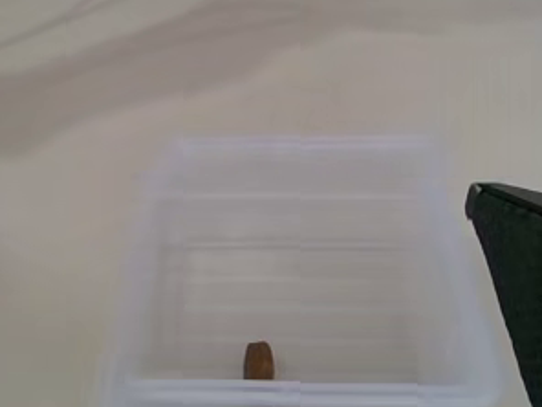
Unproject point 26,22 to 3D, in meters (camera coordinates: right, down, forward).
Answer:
(-0.143, -0.106, 0.403)

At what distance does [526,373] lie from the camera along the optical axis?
9.4cm

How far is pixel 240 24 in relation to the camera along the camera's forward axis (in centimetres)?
39.9

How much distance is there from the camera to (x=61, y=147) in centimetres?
33.5

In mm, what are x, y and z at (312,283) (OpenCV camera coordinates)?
(15, 29, 280)

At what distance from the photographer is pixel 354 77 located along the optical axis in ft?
1.191

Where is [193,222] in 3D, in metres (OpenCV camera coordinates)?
(-0.033, 0.008, 0.302)

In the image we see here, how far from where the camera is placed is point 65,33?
1.299 feet

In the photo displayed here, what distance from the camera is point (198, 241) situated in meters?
0.296

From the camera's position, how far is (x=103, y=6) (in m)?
0.414

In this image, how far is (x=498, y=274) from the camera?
10.2cm

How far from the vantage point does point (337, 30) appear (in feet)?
1.290

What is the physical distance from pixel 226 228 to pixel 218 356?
0.061 m
